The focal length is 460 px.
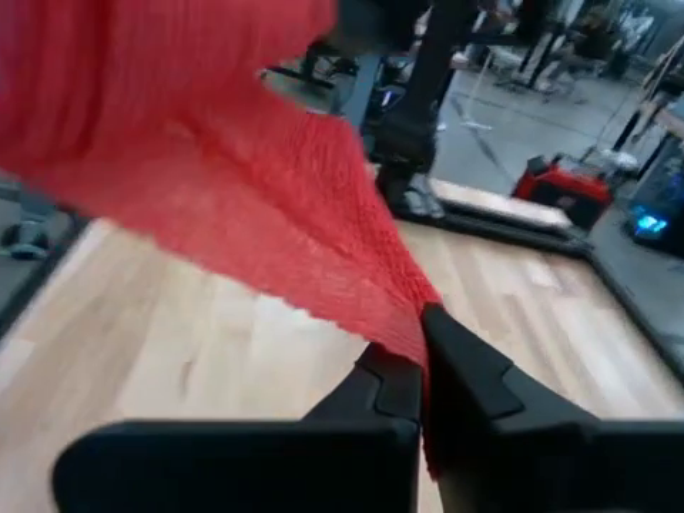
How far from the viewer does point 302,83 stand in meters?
3.354

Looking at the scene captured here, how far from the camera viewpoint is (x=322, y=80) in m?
3.285

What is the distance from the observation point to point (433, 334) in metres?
0.087

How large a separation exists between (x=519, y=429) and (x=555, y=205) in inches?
111.02

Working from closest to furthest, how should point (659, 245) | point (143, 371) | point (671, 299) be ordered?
point (143, 371), point (671, 299), point (659, 245)

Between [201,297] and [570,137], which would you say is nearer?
[201,297]

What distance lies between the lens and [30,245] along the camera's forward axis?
144.3 centimetres

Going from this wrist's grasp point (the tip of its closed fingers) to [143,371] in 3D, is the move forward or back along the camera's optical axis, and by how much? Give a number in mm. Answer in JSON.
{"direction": "forward", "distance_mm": 279}

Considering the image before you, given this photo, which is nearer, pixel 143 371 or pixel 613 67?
pixel 143 371

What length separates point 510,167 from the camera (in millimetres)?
3217

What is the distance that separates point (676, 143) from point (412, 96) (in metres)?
3.430

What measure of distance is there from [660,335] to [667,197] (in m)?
2.966

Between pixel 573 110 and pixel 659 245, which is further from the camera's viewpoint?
pixel 573 110

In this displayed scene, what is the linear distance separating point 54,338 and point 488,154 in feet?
11.156

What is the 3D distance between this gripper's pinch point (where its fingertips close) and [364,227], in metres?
0.028

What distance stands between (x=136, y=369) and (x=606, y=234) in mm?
3220

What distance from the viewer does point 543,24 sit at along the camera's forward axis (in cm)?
19.1

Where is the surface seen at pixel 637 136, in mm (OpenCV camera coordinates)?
(2372, -966, 3537)

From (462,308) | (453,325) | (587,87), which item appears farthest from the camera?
(587,87)

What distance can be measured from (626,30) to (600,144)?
108.1 centimetres

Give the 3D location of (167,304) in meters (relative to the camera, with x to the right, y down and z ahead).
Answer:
(-0.165, 0.045, 0.452)

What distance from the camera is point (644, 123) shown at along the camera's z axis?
3436mm

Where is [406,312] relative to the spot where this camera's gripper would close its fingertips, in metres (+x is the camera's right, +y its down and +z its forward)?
(-0.004, -0.006, -0.009)

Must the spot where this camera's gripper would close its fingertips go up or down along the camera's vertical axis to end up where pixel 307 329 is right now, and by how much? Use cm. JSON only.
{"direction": "down", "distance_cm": 5.6}

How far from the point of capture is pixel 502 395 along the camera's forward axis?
0.063 meters

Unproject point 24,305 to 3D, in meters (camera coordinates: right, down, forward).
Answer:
(-0.268, 0.042, 0.409)

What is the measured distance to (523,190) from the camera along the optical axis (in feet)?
8.683
